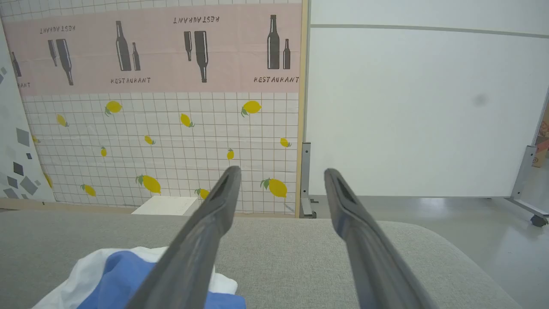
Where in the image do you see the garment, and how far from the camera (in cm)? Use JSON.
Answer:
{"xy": [111, 274], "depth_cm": 18.2}

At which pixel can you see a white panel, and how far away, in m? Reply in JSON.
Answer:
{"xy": [420, 107], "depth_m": 0.966}

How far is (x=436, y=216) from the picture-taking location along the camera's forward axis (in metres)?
1.043

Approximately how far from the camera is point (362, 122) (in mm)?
1001

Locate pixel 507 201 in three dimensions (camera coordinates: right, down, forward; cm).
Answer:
(129.6, 26.8, 113.4)

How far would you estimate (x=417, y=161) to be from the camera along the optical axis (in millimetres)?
1035

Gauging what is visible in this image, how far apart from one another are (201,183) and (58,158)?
70.9cm

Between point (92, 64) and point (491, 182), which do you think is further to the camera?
point (491, 182)

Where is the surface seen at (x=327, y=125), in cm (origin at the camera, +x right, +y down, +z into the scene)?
(24.9, -13.3, 101.6)

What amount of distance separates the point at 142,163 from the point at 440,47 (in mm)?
1407

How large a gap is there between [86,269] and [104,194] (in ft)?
3.451

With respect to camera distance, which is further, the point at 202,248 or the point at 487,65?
the point at 487,65

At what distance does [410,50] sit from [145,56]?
1.097m

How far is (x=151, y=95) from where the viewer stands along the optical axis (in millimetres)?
853

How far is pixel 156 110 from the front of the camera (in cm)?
87.0

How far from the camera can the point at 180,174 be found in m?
0.951

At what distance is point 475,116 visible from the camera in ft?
3.140

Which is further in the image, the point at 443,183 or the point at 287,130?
the point at 443,183

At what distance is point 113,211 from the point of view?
104.4 centimetres
